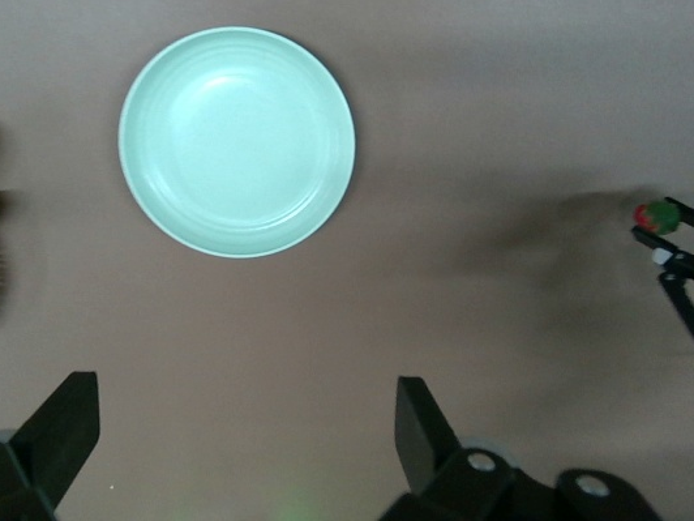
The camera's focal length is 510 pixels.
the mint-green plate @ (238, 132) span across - 7.8 inches.
